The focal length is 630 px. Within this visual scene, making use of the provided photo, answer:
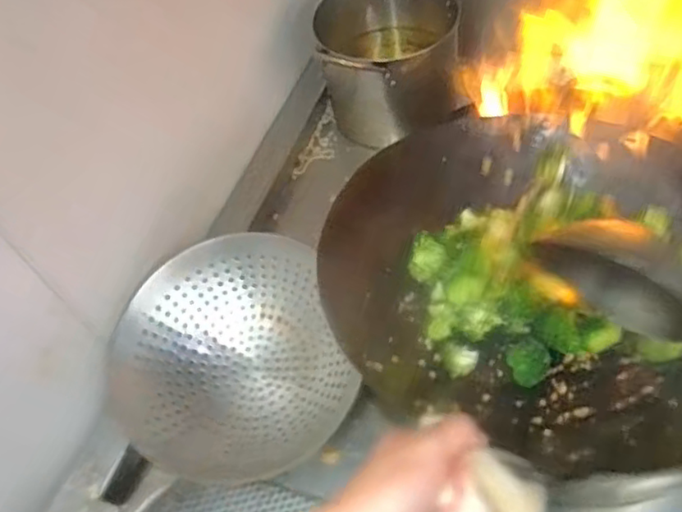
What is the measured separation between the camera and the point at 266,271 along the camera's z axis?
0.818 m

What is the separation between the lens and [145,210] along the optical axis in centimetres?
79.6

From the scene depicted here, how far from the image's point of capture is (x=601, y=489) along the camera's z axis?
2.091 ft

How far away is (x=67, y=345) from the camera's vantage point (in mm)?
732

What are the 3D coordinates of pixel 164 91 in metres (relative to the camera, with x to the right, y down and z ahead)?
(-0.207, -0.195, 0.785)

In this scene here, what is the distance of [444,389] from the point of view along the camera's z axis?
0.583 m

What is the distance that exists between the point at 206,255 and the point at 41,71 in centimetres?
27.8

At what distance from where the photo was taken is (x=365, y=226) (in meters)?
0.663

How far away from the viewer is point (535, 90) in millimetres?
717

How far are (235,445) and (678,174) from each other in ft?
1.872

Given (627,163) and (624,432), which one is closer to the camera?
(624,432)

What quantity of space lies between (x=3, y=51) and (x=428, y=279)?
447 millimetres

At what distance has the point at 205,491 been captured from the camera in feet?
2.350

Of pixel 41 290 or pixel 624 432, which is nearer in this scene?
pixel 624 432

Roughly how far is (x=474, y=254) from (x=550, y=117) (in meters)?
0.205

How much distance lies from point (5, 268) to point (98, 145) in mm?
163

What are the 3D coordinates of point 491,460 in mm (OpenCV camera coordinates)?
(95, 129, 385)

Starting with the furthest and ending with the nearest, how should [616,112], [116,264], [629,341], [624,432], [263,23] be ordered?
1. [263,23]
2. [116,264]
3. [616,112]
4. [629,341]
5. [624,432]

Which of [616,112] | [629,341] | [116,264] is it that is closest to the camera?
[629,341]

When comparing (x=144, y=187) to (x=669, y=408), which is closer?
(x=669, y=408)

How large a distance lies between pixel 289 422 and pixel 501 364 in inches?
10.64

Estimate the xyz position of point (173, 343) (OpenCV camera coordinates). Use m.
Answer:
(-0.207, 0.111, 0.809)

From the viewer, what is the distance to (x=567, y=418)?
1.840 feet
